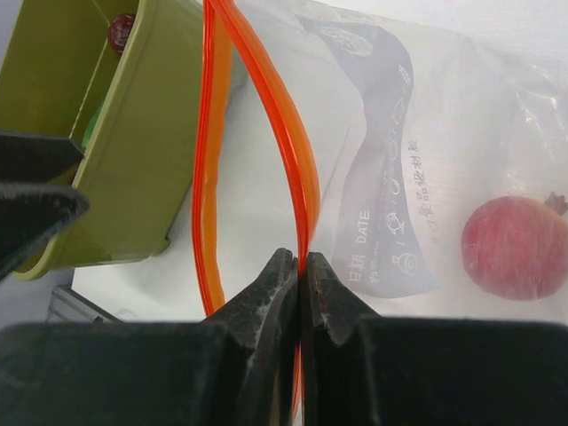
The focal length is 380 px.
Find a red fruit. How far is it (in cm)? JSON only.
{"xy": [519, 244], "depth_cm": 29.7}
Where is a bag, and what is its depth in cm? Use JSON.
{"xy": [414, 119], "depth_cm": 36.1}
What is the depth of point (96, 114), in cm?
57.8
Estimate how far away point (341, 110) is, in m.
0.40
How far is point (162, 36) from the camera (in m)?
0.37
